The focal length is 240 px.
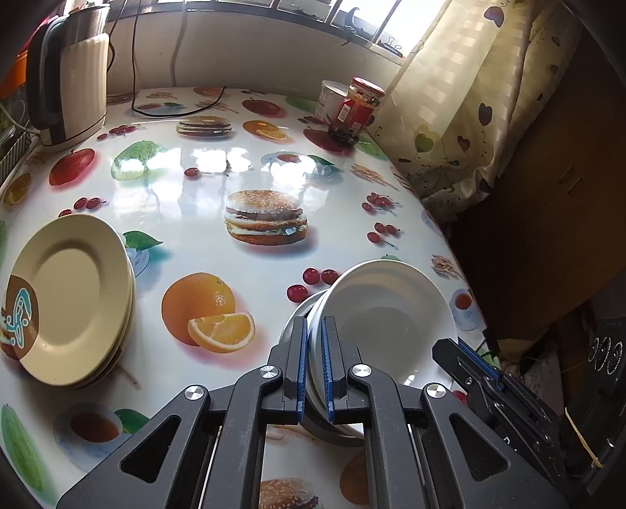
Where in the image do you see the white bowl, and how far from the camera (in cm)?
(385, 313), 15.8 cm

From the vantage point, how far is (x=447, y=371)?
5.07 inches

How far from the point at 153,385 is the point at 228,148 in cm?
30.7

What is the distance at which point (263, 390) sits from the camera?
0.226 ft

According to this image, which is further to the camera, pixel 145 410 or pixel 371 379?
pixel 145 410

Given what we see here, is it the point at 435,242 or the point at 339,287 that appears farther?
the point at 435,242

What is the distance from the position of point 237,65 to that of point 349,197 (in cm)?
44.1

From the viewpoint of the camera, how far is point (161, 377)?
0.141 meters

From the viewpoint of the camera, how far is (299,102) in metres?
0.501

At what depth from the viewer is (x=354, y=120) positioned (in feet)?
1.259

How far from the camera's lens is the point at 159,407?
12.8 centimetres

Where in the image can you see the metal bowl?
(304,307)

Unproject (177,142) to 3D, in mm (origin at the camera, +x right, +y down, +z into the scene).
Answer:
(-194, -173, 276)

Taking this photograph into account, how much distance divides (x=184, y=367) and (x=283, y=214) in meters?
0.192

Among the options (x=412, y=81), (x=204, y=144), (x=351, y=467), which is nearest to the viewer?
(x=351, y=467)

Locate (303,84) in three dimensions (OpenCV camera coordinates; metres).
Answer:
(-0.021, -0.462, 0.500)

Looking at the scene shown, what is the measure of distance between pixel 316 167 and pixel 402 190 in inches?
6.74

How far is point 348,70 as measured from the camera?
1.594ft

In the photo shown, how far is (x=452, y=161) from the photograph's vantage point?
21.76 inches
